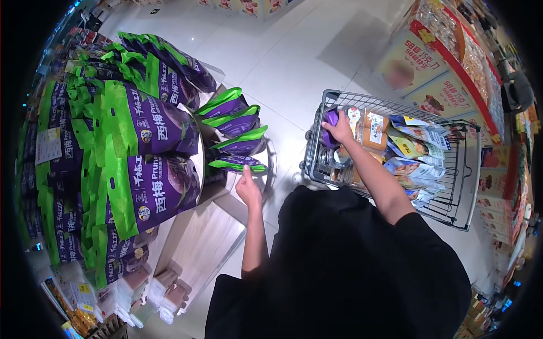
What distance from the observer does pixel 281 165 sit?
1375 millimetres

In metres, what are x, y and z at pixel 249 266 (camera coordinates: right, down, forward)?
(-0.079, 0.247, 0.406)

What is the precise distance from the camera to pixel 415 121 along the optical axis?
0.517m

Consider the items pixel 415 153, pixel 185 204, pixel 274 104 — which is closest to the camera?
pixel 185 204

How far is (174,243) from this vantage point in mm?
609

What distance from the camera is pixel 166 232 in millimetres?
487

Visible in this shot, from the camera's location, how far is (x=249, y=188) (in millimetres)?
477

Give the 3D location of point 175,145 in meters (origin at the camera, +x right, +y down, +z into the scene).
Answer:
(-0.247, -0.065, 0.356)

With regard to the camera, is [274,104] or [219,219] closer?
[219,219]

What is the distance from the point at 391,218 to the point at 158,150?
1.632ft

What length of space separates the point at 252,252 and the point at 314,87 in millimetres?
1317

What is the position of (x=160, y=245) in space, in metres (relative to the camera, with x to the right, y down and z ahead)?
(-0.439, 0.269, 0.489)

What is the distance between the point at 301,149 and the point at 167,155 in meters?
1.085

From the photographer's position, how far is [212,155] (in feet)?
2.044

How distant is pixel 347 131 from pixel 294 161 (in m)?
0.840

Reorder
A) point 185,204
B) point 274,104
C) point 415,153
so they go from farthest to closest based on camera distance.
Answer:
point 274,104, point 415,153, point 185,204

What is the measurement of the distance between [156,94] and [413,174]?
3.213 ft

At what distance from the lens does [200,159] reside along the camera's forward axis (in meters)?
0.474

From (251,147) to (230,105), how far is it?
17.4 cm

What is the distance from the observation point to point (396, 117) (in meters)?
0.608

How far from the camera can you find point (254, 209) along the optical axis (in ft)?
1.544

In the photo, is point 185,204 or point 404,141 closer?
point 185,204
